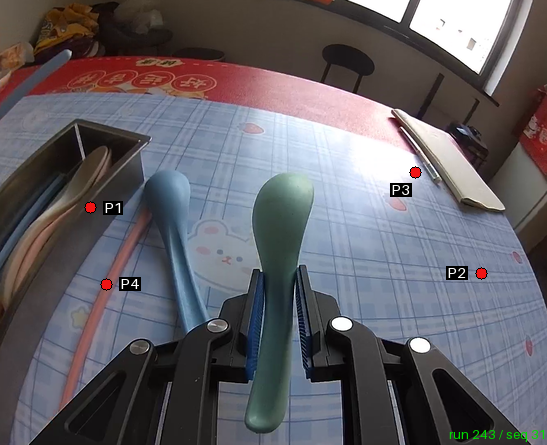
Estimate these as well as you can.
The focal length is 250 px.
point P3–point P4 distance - 37 centimeters
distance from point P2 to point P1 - 37 centimeters
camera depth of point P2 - 22 centimeters
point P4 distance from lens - 13 centimeters
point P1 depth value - 12 centimeters
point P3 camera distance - 31 centimeters
